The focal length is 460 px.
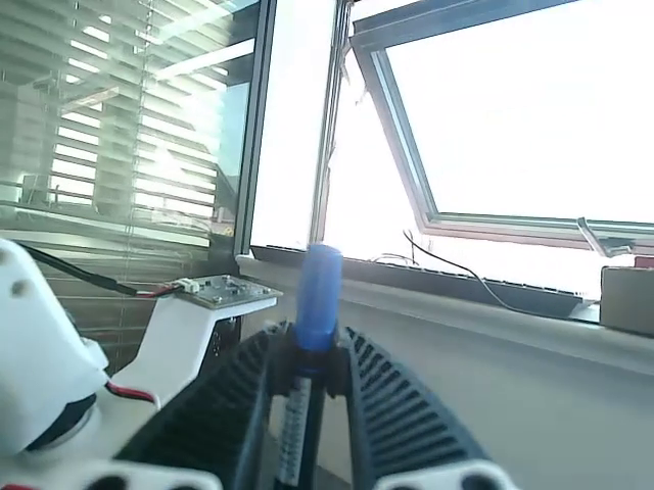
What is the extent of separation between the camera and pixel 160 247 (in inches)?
28.51

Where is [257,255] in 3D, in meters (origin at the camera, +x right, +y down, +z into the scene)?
(-0.126, 0.016, 0.699)

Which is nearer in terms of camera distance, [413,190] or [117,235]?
[117,235]

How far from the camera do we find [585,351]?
1.308ft

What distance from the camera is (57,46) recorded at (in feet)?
2.035

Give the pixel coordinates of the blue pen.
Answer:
(316,296)

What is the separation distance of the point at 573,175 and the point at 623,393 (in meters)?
0.526

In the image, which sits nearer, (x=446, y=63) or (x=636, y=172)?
(x=636, y=172)

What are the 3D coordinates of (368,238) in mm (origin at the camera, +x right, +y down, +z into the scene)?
(63, -15, 1001)

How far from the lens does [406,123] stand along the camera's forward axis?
1004 millimetres

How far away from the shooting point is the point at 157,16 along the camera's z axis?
0.710m

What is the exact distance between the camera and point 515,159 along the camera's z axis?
88.5cm

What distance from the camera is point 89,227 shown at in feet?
2.146

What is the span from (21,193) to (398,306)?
50.3 cm

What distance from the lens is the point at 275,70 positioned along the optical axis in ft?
2.684

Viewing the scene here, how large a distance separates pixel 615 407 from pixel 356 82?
29.58 inches

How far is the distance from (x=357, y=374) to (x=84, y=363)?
0.322 ft

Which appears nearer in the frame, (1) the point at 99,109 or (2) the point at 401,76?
(1) the point at 99,109
